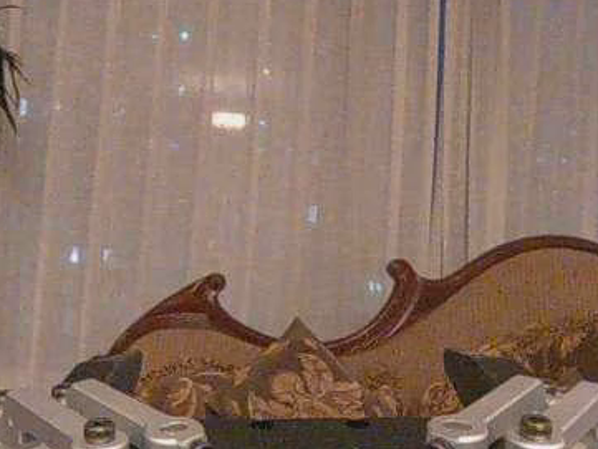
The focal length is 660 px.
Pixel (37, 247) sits 2.45m from the camera.
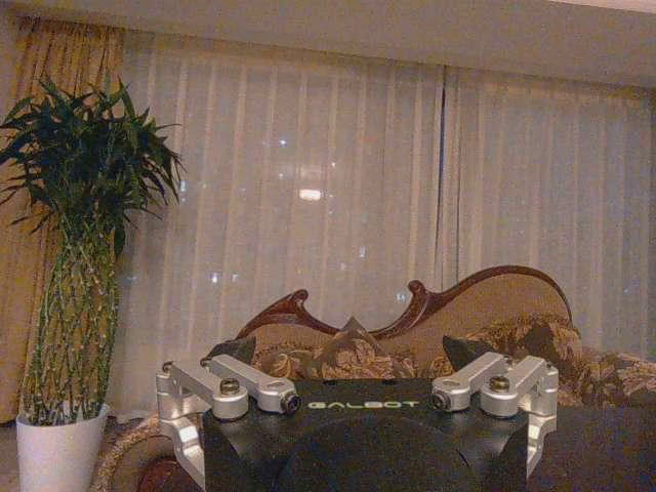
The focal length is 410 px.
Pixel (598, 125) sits 2.81m from the camera.
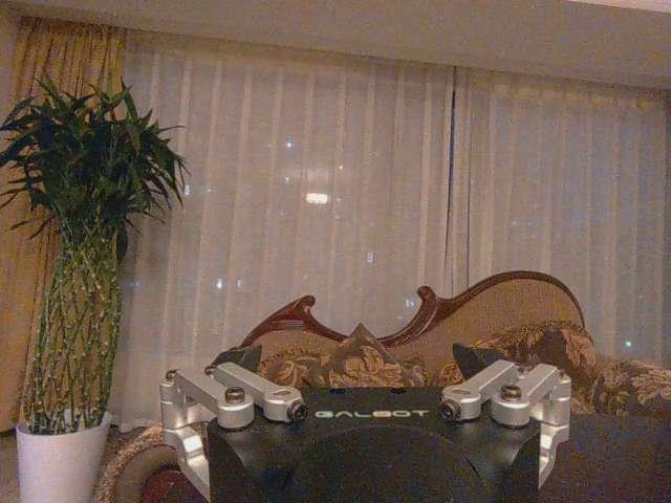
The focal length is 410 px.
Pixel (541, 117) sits 2.77m from the camera.
